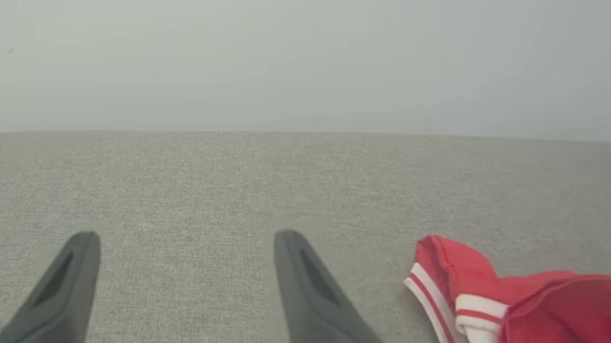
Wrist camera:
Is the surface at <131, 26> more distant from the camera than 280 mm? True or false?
True
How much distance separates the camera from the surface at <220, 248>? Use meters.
Roughly 0.281 m
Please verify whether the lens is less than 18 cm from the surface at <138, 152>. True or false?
False
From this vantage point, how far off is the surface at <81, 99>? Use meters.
Roughly 0.595 m
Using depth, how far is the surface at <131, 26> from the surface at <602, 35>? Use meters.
Roughly 0.609 m
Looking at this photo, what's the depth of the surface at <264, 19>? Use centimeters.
Roughly 58.6 cm
